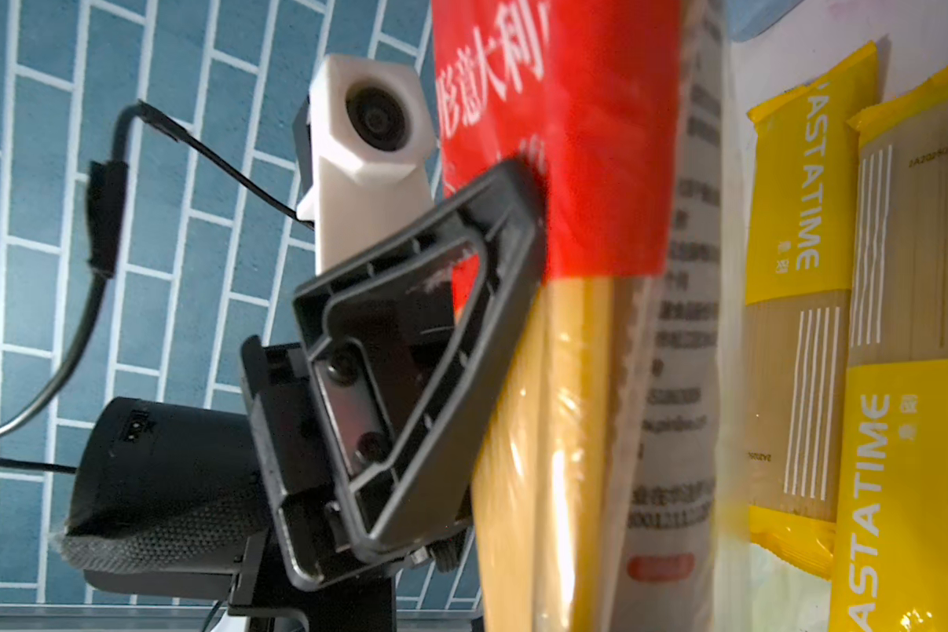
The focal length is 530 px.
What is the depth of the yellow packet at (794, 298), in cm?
33.1
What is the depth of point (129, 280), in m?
0.47
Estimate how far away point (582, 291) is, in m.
0.07
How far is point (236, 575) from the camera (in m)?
0.17
